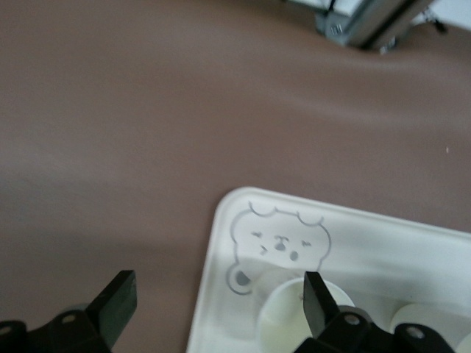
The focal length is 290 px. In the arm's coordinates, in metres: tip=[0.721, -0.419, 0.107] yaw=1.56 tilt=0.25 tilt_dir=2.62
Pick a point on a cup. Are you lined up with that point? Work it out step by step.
Cup: at (287, 320)
Spot straight below the gripper: (213, 259)
Offset right in the picture ≈ 0.048 m
Offset up in the picture ≈ -0.034 m
Picture right, in the arm's axes = (cos(yaw), sin(yaw)) = (cos(1.56), sin(1.56)) = (0.011, 1.000)
Picture up, in the arm's axes = (-sin(yaw), cos(yaw)) = (-1.000, 0.011)
Move = offset right × picture right + offset up × picture up = 0.048 × (0.011, 1.000) + (-0.034) × (-1.000, 0.011) = (0.035, 0.048) m
New position = tip + move = (0.721, -0.419) + (0.035, 0.048) = (0.756, -0.371) m
Distance to move = √(0.035² + 0.048²) = 0.059 m
Lined up (within 0.02 m)? 0.059 ≥ 0.02, so no
